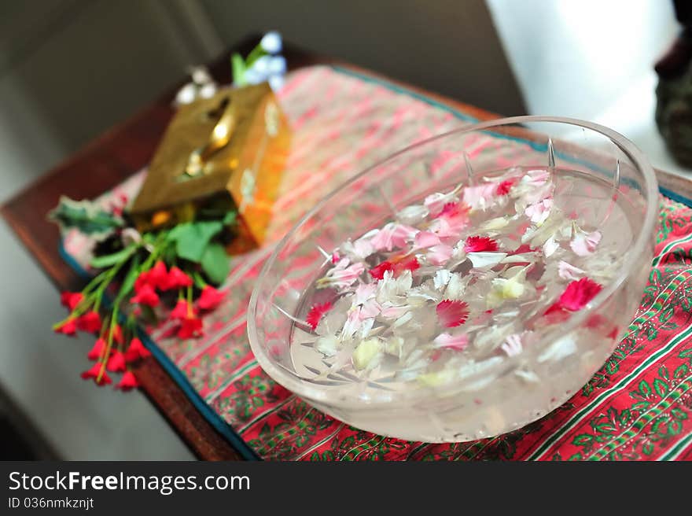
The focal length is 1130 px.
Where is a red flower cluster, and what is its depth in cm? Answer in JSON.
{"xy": [115, 334], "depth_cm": 90.4}
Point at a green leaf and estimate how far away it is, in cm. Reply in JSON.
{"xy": [84, 218], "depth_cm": 96.7}
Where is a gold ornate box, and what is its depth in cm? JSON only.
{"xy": [218, 163], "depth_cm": 96.3}
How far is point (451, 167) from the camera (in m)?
0.794
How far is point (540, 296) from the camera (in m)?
0.660
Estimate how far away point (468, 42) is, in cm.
118.1
